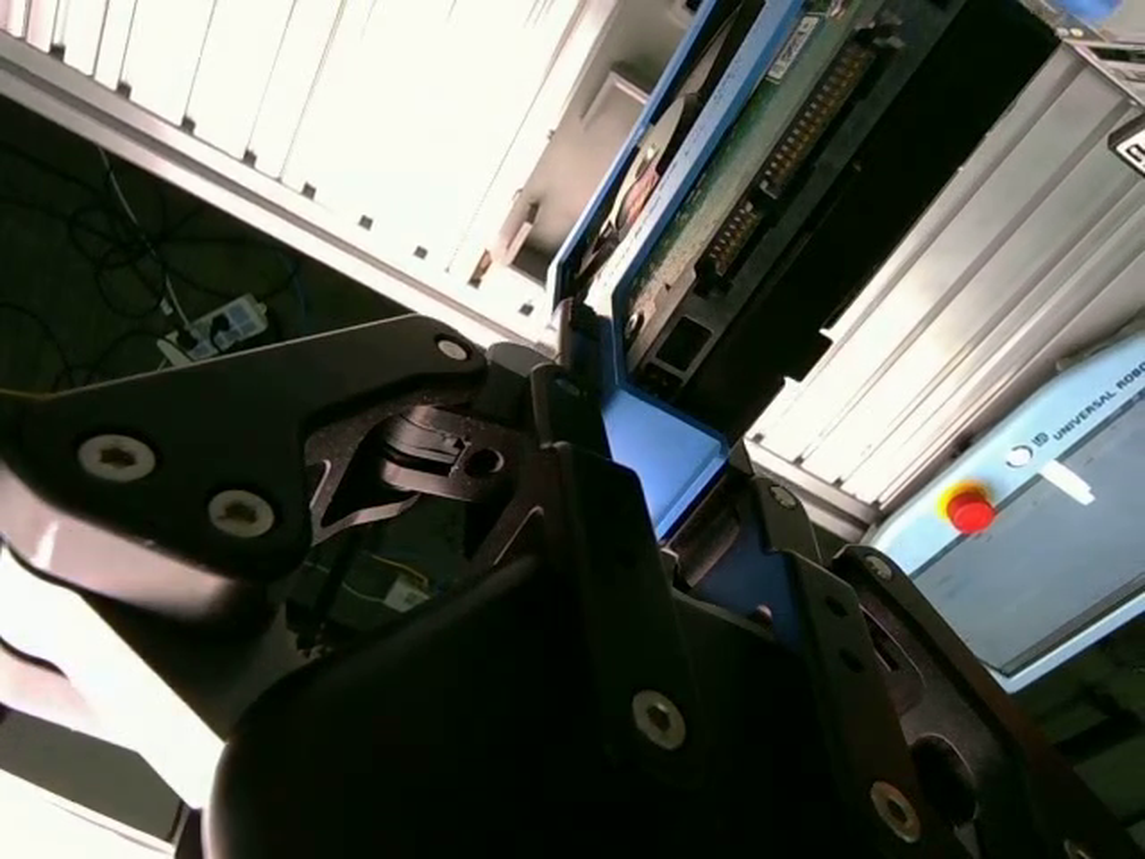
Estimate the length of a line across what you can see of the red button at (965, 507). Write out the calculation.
Actual size ~ 2.9 cm
Endpoints: (954, 496), (984, 526)
Size in the image = sqrt((984 - 954)**2 + (526 - 496)**2) = 42 px
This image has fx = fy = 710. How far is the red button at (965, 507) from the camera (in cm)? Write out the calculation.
Depth = focal length * actual size / size in the image = 710 * 2.9 / 42 = 49.0 cm
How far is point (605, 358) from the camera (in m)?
0.142
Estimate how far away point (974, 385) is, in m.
0.506
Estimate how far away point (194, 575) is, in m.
0.064
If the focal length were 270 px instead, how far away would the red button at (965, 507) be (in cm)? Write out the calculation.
Depth = focal length * actual size / size in the image = 270 * 2.9 / 42 = 18.6 cm
